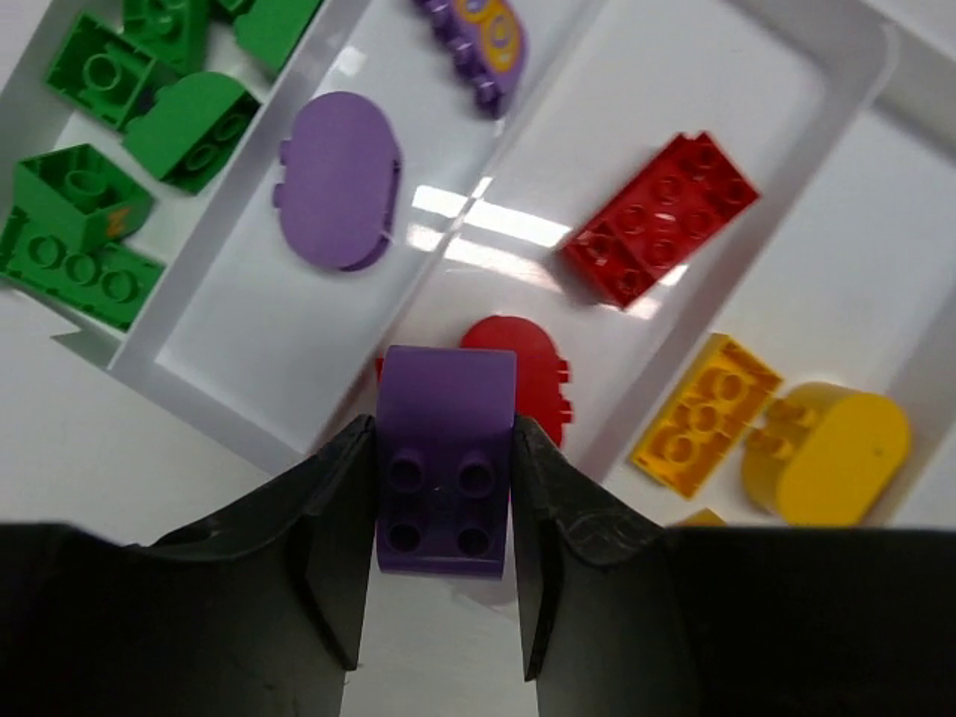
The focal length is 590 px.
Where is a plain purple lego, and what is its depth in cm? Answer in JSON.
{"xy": [445, 399], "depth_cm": 13.6}
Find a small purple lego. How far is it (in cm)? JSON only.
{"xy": [483, 36], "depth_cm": 20.9}
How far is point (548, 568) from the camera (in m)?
0.07
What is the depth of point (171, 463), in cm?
25.9
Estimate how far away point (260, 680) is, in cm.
6.9
